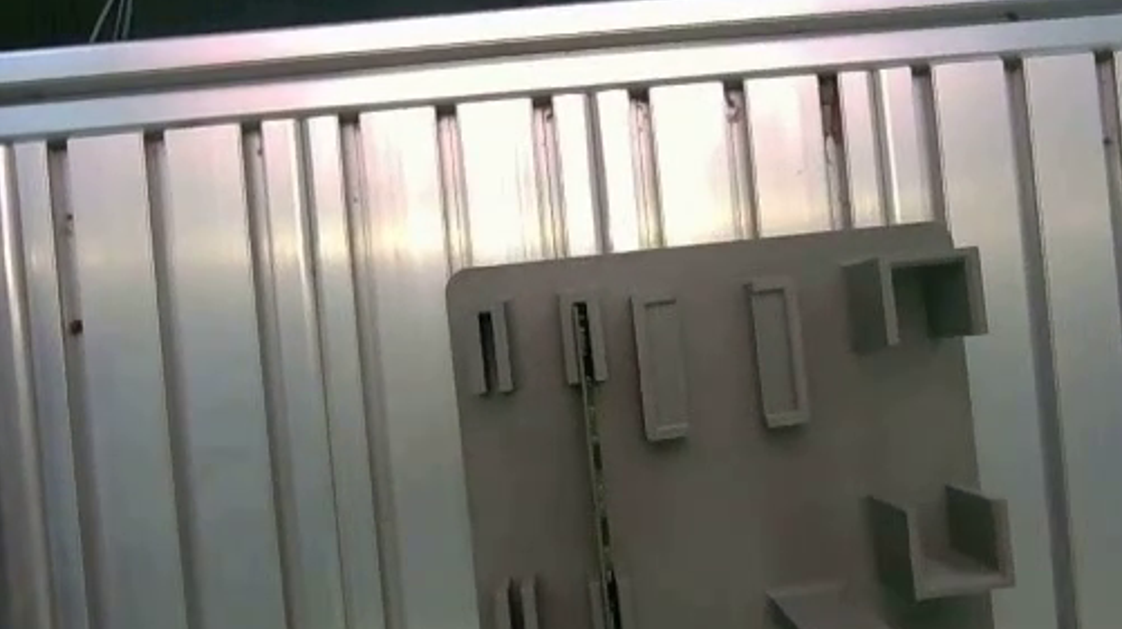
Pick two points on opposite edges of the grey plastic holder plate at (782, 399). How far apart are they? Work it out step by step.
Real span ≈ 20.4 cm
Edges: (472, 538), (973, 486)
Apparent span = √((973 − 472)² + (538 − 486)²) = 504 px
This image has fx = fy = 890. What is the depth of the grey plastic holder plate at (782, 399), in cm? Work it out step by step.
Distance = focal length × real span / apparent span = 890 × 20.4 / 504 = 36.0 cm
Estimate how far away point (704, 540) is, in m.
0.36
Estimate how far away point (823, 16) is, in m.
0.37
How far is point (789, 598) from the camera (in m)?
0.35
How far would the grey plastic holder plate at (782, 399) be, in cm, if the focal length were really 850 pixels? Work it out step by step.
Distance = focal length × real span / apparent span = 850 × 20.4 / 504 = 34.4 cm
